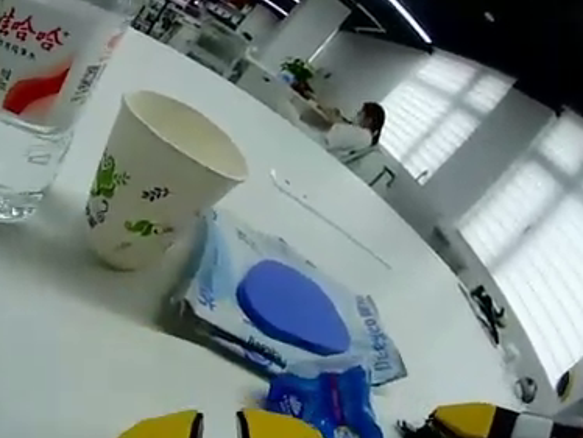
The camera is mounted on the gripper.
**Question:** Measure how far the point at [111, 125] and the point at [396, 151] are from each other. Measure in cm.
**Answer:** My estimate is 412.1 cm.

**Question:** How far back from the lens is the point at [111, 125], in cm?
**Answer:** Roughly 27.2 cm from the viewpoint.

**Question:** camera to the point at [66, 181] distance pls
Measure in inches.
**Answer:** Maybe 7.1 in.

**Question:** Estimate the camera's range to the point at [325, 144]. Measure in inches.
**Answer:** It's 90.6 in away.

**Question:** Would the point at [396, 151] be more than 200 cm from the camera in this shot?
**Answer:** yes

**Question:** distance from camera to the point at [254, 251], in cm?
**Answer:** 25.2 cm, roughly.

